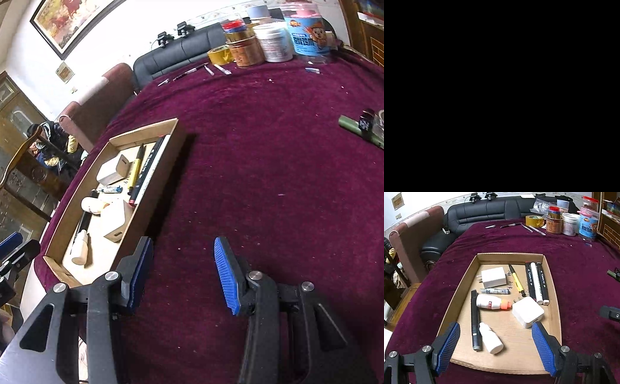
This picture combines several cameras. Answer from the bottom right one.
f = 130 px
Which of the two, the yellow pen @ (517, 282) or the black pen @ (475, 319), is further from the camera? The yellow pen is the more distant one.
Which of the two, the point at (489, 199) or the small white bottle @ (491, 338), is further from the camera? The point at (489, 199) is the more distant one.
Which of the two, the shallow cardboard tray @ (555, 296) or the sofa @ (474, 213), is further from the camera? The sofa is the more distant one.
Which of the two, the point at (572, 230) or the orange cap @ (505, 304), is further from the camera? The point at (572, 230) is the more distant one.
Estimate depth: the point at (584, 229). That's 45.8 cm.
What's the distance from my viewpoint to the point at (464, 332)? Roughly 22.5 cm.
